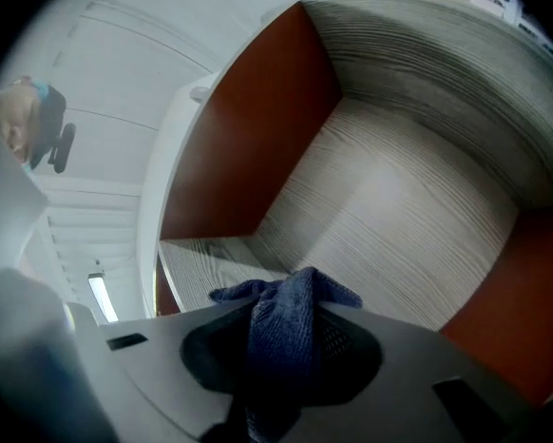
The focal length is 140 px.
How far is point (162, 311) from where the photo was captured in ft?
0.573

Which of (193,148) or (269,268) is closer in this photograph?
(193,148)

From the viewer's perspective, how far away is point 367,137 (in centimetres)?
13.5

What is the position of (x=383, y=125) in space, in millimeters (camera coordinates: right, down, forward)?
(120, -113, 123)

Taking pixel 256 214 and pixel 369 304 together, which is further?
pixel 256 214

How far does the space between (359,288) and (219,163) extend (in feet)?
0.631

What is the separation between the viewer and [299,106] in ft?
0.432

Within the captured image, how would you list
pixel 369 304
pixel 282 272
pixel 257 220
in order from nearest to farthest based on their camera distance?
1. pixel 369 304
2. pixel 282 272
3. pixel 257 220

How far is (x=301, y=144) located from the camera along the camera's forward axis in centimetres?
17.1

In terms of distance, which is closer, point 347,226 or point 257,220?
point 347,226

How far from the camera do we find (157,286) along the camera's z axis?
147 millimetres

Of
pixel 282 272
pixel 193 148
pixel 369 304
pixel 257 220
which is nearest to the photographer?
pixel 193 148

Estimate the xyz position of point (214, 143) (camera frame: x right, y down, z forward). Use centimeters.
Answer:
(-5.1, -6.4, 10.5)

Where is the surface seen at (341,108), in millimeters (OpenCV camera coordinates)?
(82, -148, 150)

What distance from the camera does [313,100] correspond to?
0.442 feet

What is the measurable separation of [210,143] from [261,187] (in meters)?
0.083

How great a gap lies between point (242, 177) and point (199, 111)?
74mm

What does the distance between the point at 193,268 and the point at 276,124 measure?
6.27 inches

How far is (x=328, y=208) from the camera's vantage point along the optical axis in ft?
0.531

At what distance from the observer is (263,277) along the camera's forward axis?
0.514ft

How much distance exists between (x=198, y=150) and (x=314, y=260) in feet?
0.544

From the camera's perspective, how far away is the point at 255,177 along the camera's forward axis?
0.520 feet

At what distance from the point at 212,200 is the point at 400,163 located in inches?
7.82
